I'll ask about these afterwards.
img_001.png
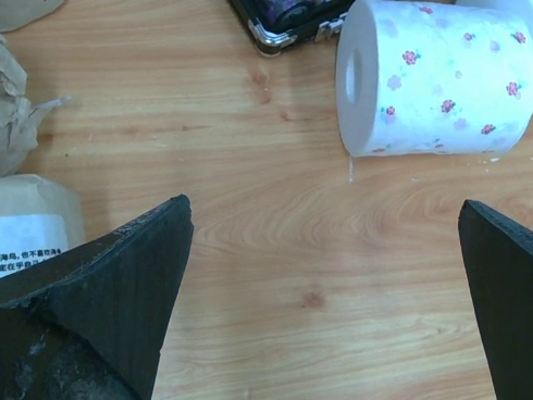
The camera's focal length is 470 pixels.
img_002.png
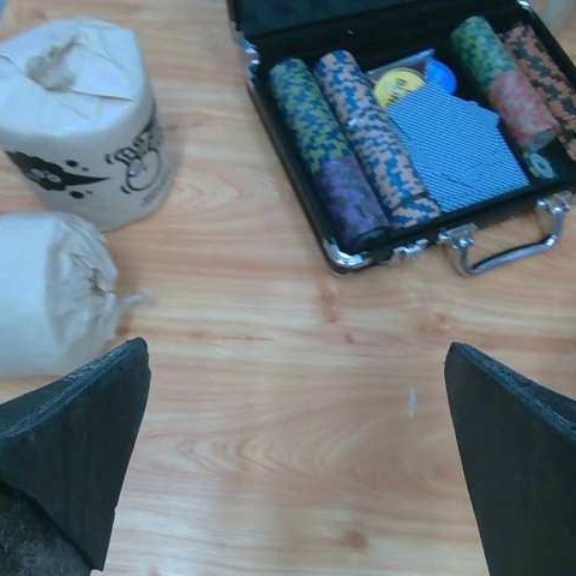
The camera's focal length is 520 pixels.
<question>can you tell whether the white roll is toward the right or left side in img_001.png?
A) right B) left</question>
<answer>A</answer>
